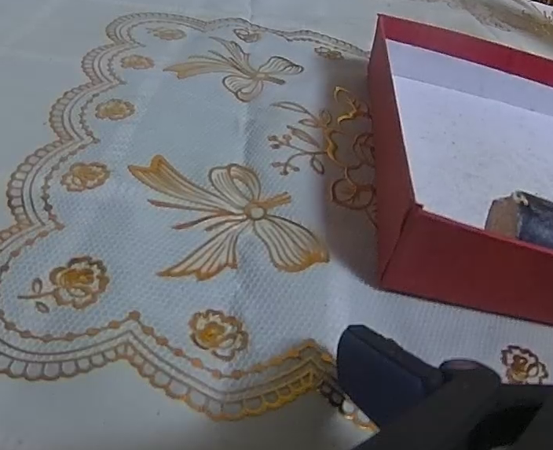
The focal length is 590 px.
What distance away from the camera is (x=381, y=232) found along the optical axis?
0.671ft

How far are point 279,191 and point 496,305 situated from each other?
0.091 m

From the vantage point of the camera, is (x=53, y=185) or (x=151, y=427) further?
(x=53, y=185)

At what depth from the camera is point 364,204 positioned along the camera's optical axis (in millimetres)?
224

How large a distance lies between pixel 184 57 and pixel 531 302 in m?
0.208

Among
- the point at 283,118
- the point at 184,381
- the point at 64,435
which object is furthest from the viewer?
the point at 283,118

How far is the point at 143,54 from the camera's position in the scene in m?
0.294

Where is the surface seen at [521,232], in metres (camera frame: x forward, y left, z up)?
(0.180, -0.081, -0.003)

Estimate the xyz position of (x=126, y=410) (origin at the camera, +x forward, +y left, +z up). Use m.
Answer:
(0.139, 0.036, -0.047)

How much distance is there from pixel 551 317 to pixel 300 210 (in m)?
0.101

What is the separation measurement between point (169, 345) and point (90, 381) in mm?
24

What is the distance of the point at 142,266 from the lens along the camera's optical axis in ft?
0.582

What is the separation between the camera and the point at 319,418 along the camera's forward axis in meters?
0.149

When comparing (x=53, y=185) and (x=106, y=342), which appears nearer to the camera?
(x=106, y=342)

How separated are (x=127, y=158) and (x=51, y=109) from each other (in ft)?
0.165

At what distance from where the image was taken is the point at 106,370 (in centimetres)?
14.6

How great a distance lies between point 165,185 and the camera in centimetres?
21.1

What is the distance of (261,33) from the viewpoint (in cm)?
34.4

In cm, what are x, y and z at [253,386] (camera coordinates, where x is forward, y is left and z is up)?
(15.3, 0.5, -4.3)

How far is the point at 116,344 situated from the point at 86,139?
0.103 metres

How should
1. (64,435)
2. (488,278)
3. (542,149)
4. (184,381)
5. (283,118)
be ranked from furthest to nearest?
(542,149) → (283,118) → (488,278) → (184,381) → (64,435)

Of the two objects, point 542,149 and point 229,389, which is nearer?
point 229,389

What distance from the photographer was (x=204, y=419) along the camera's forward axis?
0.142 meters
